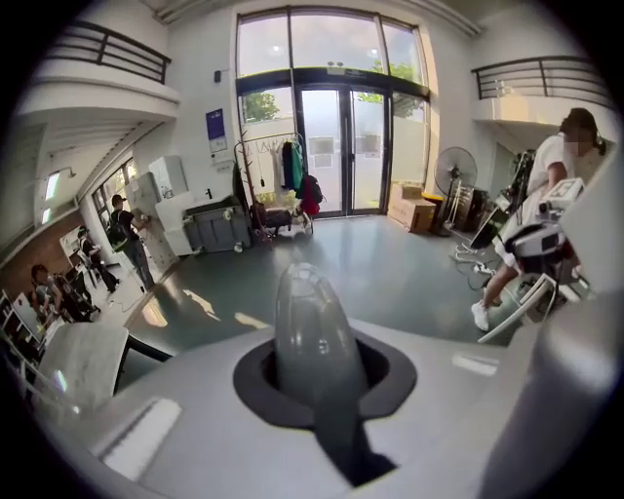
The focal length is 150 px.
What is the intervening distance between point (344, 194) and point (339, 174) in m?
0.36

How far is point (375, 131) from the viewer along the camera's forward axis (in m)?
2.03

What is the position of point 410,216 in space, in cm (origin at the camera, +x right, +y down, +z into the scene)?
(151.5, -48.1, 205.0)

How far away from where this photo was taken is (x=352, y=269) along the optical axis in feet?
5.01

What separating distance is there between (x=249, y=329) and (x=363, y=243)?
1669mm

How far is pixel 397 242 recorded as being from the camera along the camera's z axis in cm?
190.0

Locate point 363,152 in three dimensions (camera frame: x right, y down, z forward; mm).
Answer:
(843, -1653, 2230)

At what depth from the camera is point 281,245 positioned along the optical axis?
82.98 inches

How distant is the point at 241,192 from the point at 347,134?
198.5 centimetres

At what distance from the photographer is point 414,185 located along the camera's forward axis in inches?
86.03

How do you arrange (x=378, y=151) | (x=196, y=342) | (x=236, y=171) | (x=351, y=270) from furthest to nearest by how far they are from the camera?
(x=378, y=151) > (x=236, y=171) > (x=351, y=270) > (x=196, y=342)

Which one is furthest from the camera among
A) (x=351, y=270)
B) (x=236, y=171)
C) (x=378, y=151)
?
(x=378, y=151)

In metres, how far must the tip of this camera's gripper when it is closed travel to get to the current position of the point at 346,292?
1.24

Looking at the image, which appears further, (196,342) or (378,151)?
(378,151)

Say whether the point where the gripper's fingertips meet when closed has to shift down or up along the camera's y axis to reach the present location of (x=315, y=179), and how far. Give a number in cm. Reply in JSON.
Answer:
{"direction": "up", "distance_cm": 107.9}

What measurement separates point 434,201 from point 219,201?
3.53m

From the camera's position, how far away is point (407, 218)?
2152 mm

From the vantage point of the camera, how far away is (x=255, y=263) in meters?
1.76

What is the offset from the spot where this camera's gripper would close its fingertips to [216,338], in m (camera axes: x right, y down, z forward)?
(-0.784, 0.675, 0.821)

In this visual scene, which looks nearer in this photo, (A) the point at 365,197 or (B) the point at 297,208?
(B) the point at 297,208

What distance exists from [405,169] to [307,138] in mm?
1895

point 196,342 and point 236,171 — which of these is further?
point 236,171

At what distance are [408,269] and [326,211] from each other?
178.5cm

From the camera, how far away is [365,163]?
2.33 meters

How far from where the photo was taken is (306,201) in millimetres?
2185

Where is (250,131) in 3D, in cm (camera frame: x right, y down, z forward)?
(-106.7, -193.0, 194.2)

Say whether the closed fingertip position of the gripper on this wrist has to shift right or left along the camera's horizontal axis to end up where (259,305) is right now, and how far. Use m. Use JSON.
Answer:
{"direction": "left", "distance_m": 0.496}
